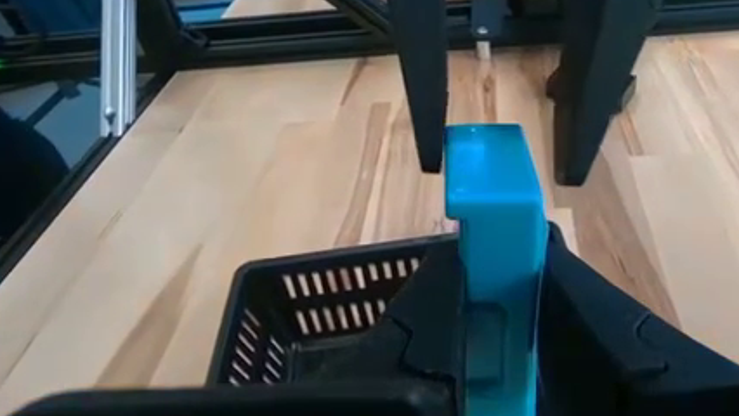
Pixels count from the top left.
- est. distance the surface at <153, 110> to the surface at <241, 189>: 6.5 inches
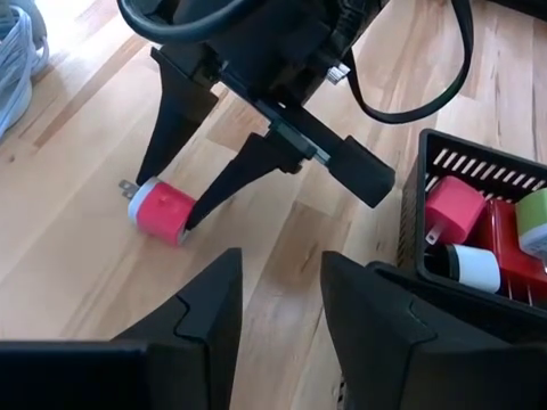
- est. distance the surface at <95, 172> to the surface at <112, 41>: 5.8 inches
